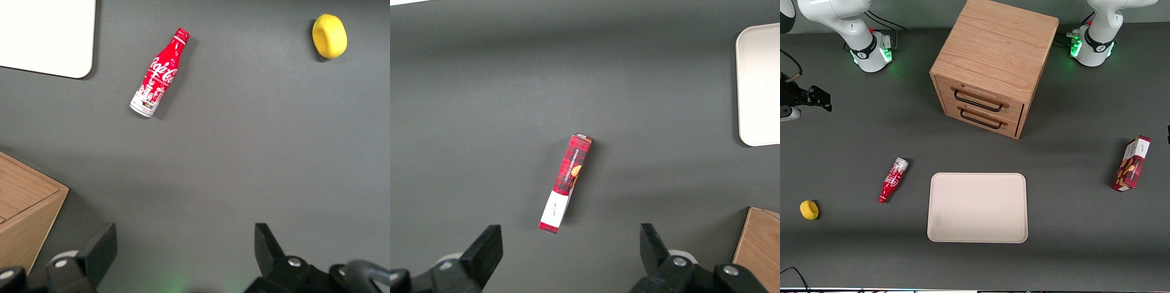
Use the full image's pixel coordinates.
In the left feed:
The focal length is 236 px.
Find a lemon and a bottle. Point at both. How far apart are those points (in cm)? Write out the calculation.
Lemon: at (329, 36), depth ≈ 44.0 cm
Bottle: at (158, 73), depth ≈ 45.6 cm
Difference across the image ≈ 33.3 cm
Depth difference = 45.6 - 44.0 = 1.6 cm
Distance = √(difference across the image² + depth difference²) = √(33.3² + 1.6²) = 33.3 cm
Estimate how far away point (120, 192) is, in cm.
56.6
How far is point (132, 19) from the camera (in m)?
0.493
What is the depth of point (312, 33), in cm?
47.0
